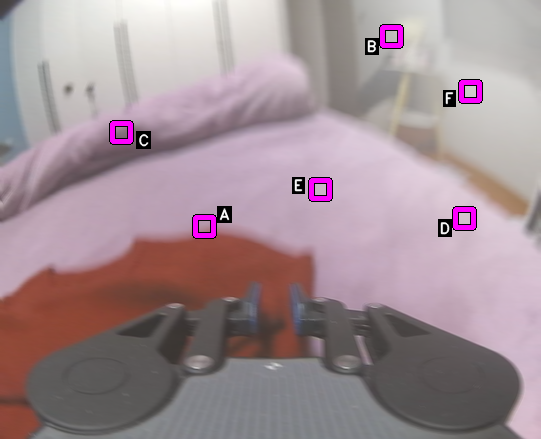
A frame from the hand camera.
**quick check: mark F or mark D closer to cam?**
Mark D is nearer.

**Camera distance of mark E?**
0.344 meters or so.

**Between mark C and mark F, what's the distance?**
1.979 meters or so.

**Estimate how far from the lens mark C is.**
It's about 0.572 meters away.

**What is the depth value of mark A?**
0.310 meters or so.

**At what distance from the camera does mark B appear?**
About 1.666 meters from the camera.

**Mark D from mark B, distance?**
I'd say 2.441 meters.

